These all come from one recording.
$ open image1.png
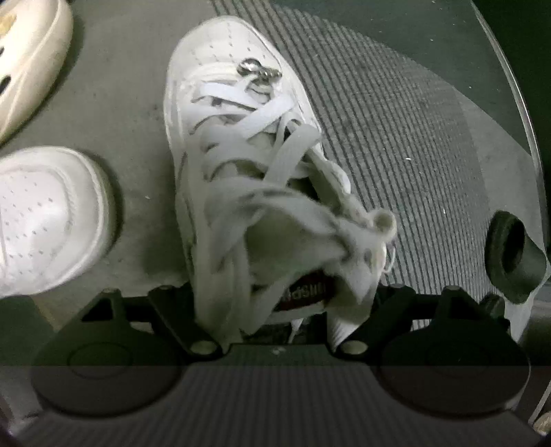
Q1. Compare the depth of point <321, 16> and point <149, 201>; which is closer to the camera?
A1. point <149, 201>

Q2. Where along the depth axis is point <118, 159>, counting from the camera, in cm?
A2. 19.2 centimeters

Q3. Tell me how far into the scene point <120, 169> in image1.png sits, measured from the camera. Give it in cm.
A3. 19.3 centimeters

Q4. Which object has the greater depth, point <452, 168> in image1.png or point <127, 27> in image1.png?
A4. point <452, 168> in image1.png

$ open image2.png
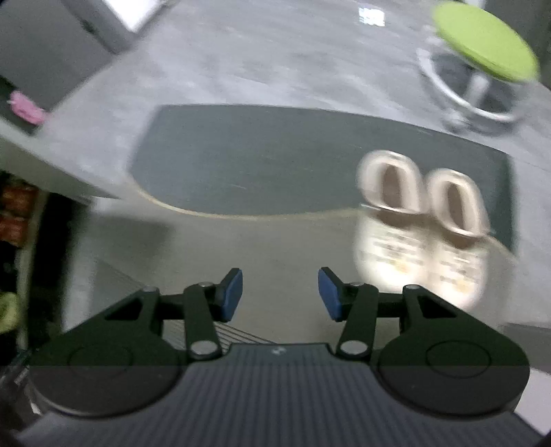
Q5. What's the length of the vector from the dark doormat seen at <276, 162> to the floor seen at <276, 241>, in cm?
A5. 15.9 centimeters

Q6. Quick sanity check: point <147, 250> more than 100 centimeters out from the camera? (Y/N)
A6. N

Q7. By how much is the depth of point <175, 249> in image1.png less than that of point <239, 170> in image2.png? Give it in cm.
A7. 30.2 centimeters

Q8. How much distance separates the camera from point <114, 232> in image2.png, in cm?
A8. 55.0 centimeters

